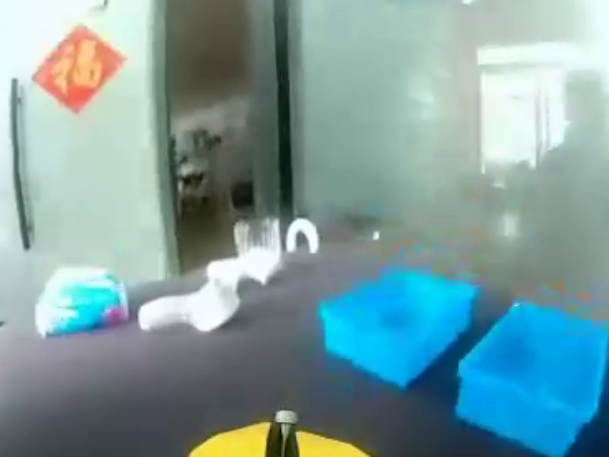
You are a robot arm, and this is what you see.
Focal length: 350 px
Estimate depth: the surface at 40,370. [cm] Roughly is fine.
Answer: 30 centimetres
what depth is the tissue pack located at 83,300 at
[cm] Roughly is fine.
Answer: 40 centimetres
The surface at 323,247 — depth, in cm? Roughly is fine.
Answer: 78 centimetres
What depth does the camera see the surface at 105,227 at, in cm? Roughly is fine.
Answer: 144 centimetres
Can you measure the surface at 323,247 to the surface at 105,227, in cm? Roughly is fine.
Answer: 117 centimetres
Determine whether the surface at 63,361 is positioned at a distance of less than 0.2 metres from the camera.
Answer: no
